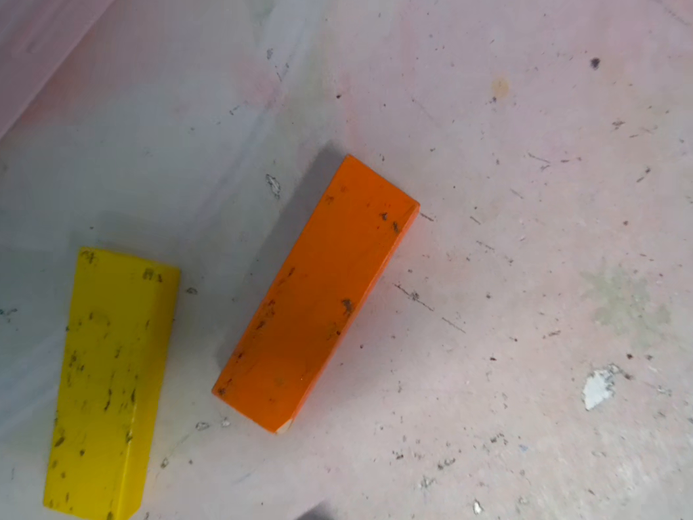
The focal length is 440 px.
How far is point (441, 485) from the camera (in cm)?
16.6
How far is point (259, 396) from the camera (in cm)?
15.1
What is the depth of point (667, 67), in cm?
14.7
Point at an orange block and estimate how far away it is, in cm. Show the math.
Location: (364, 213)
Opposite edges: (243, 413), (384, 180)
Span in pixels = √((384 − 243)² + (413 − 180)²) = 272 px
Actual span ≈ 8.7 cm
Depth = focal length × actual span ÷ span in pixels = 440 × 8.7 ÷ 272 = 14.1 cm
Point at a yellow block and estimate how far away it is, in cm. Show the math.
Location: (123, 287)
Opposite edges: (88, 518), (130, 256)
Span in pixels = √((130 − 88)² + (518 − 256)²) = 265 px
Actual span ≈ 8.9 cm
Depth = focal length × actual span ÷ span in pixels = 440 × 8.9 ÷ 265 = 14.8 cm
